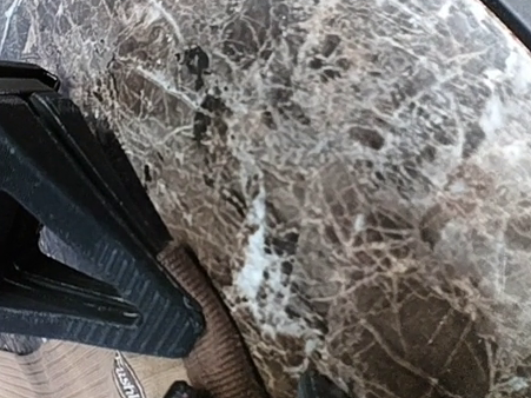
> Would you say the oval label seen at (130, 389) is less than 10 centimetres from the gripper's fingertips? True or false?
true
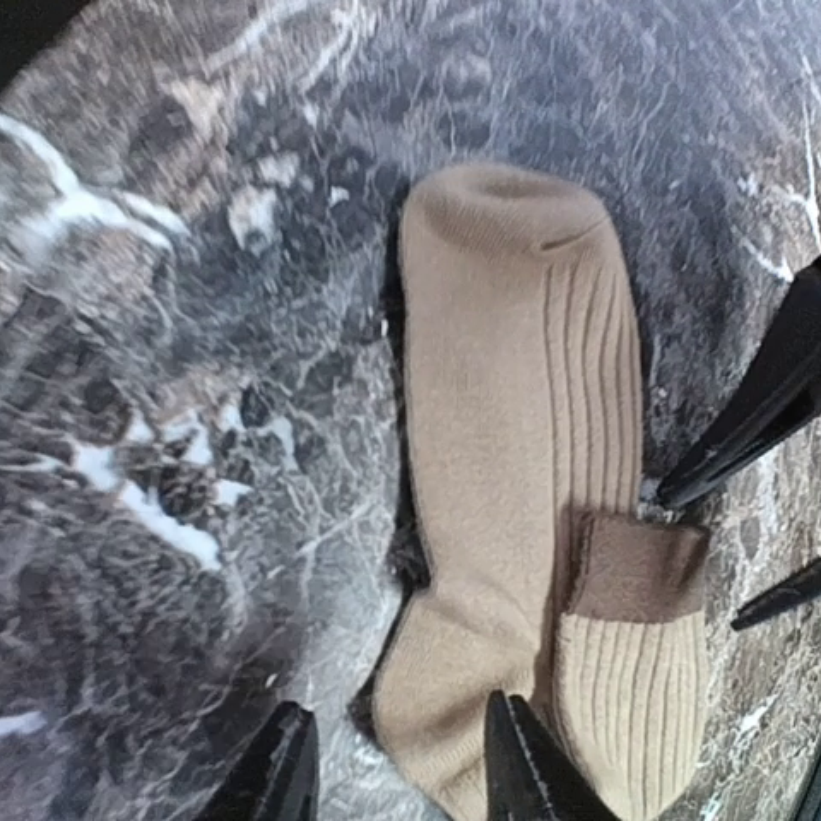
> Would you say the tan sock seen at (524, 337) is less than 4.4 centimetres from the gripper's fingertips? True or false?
false
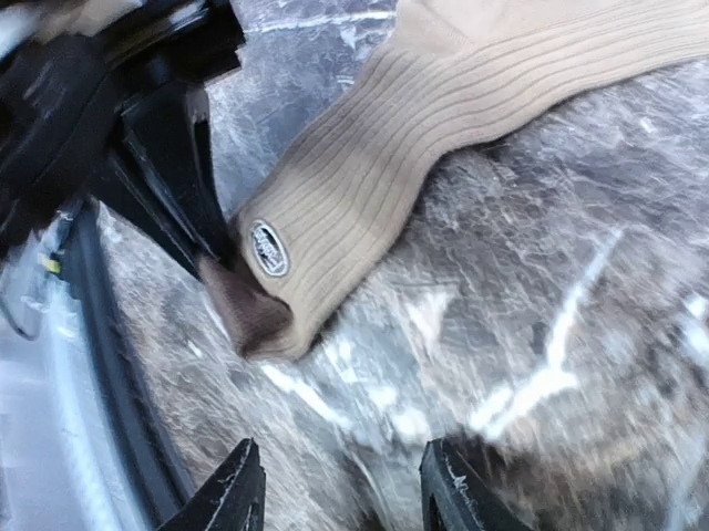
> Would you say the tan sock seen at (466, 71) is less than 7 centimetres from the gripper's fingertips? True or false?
false
